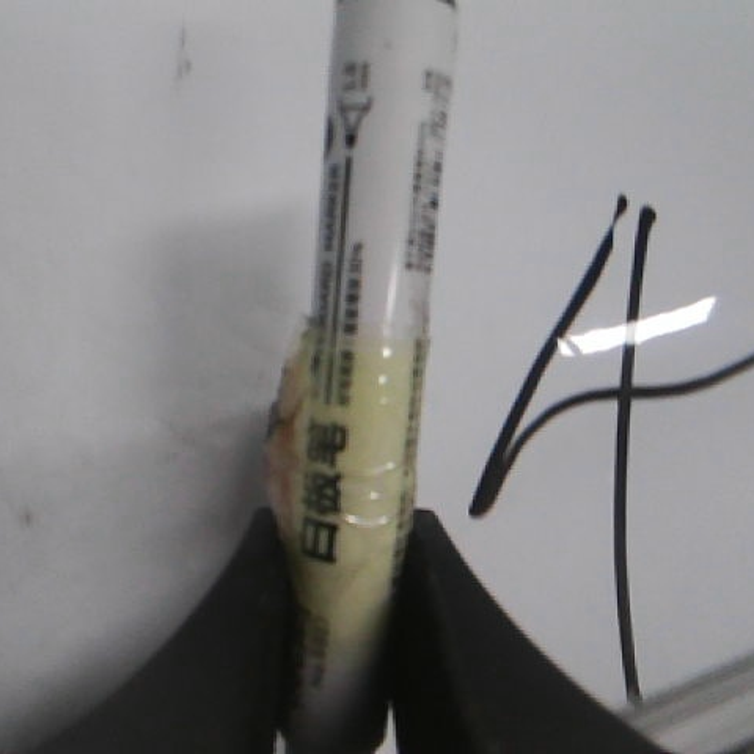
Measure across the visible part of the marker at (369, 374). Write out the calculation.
True span ≈ 1.8 cm
Endpoints: (285, 367), (423, 380)
Span in pixels = √((423 − 285)² + (380 − 367)²) = 139 px
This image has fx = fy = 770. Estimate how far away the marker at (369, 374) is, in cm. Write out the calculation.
Distance from the camera = focal length × true span / span in pixels = 770 × 1.8 / 139 = 10.0 cm
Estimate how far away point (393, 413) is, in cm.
9.3
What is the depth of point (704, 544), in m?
0.194
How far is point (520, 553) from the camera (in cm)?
17.5
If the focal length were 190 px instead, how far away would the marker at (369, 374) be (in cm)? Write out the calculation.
Distance from the camera = focal length × true span / span in pixels = 190 × 1.8 / 139 = 2.5 cm
